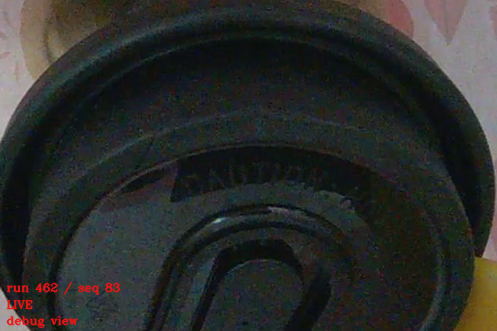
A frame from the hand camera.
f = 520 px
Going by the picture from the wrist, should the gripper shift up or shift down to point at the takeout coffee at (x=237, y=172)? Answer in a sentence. Nudge it up.
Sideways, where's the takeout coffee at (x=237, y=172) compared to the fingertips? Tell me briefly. About 0.1 inches to the right, I think.
